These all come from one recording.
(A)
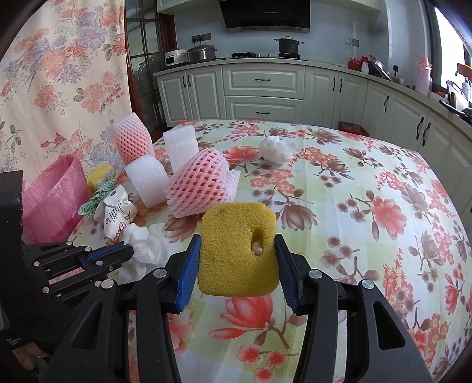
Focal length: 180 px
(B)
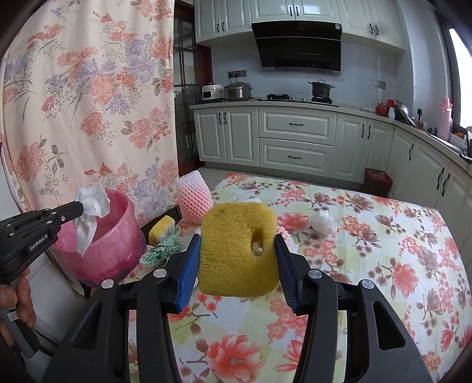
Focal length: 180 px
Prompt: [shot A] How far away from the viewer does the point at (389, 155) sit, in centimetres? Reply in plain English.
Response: Roughly 33.6cm from the viewpoint.

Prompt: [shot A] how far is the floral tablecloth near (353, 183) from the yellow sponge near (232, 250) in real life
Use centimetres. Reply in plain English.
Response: 26.6cm or so.

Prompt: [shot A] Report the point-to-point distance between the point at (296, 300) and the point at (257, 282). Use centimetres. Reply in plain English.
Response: 4.0cm

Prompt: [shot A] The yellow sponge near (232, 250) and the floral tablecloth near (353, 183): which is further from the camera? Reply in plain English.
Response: The floral tablecloth is further.

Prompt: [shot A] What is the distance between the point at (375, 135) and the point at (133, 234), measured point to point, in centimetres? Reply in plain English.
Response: The distance is about 155.7cm.

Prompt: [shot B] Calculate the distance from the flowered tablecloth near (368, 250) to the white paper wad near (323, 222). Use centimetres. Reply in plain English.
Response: Somewhere around 12.5cm.

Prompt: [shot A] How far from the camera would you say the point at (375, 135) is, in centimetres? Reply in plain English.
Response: The depth is 105.1cm.

